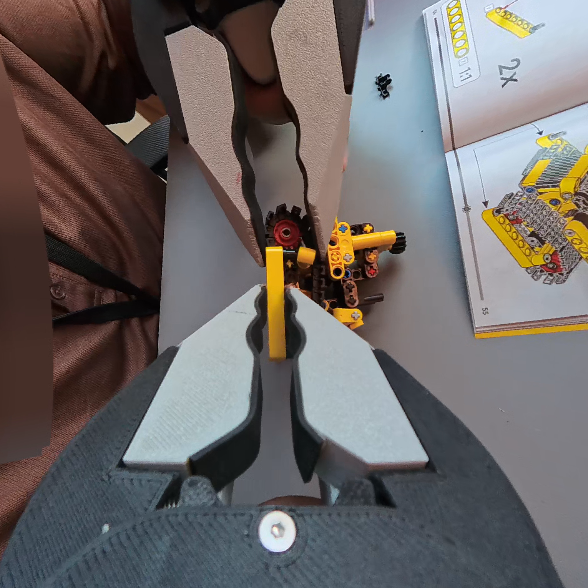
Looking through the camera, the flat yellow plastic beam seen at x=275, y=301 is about 14.5 cm away.
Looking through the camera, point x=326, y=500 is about 17.6 cm away.
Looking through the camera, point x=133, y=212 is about 30.9 cm away.
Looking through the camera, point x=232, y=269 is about 27.4 cm away.
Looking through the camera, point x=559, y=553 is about 13.4 cm away.
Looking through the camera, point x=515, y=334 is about 16.6 cm away.
